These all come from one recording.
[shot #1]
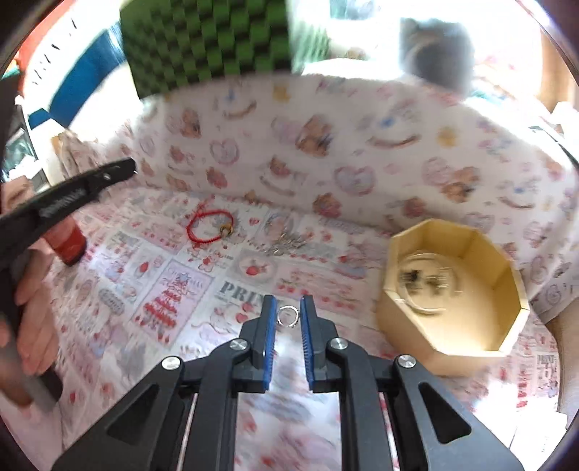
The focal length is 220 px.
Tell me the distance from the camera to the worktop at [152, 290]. 167 millimetres
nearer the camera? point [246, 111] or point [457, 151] point [457, 151]
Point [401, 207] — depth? 177 millimetres
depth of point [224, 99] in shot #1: 158 millimetres
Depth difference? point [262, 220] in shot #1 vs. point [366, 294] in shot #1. 61 millimetres
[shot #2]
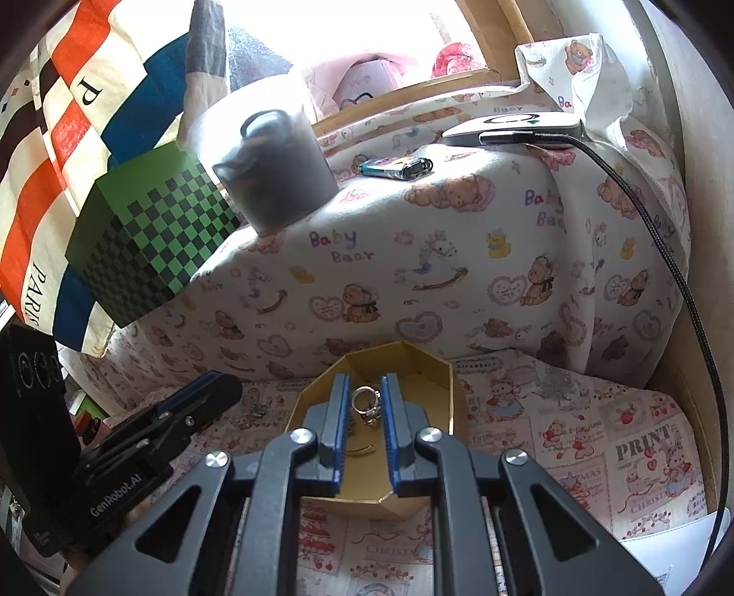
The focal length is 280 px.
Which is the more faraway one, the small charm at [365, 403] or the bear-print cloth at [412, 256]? the small charm
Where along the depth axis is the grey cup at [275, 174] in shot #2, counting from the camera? 168 millimetres
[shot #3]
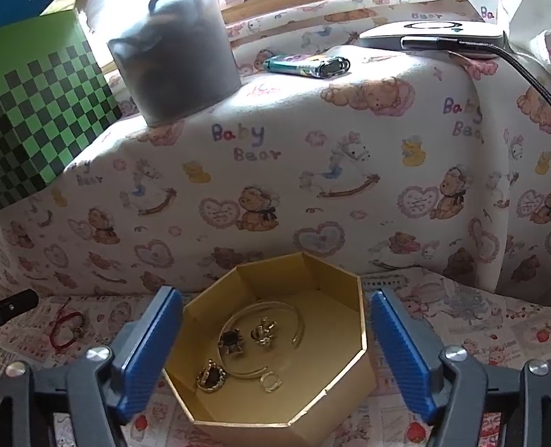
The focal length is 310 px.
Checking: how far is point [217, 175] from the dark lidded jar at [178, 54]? 81 millimetres
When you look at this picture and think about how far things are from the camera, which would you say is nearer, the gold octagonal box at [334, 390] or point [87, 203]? the gold octagonal box at [334, 390]
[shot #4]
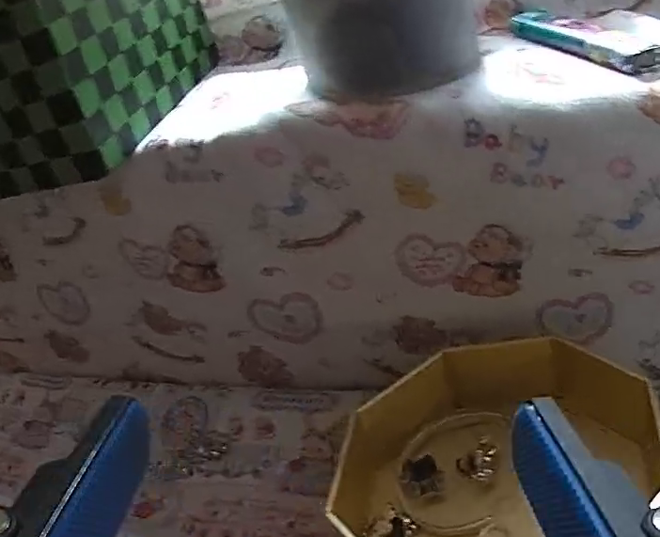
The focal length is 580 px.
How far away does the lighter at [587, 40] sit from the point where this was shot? 199 millimetres
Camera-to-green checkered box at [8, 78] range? 192 millimetres
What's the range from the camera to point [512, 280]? 234 millimetres
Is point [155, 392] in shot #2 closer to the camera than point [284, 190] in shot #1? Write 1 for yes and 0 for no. 0
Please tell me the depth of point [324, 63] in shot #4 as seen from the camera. 216 millimetres
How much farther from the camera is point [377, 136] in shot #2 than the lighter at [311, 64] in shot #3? 54 millimetres
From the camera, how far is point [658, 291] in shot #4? 218 millimetres
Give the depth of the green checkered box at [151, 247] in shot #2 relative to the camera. 182 millimetres
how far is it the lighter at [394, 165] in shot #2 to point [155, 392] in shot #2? 529 millimetres
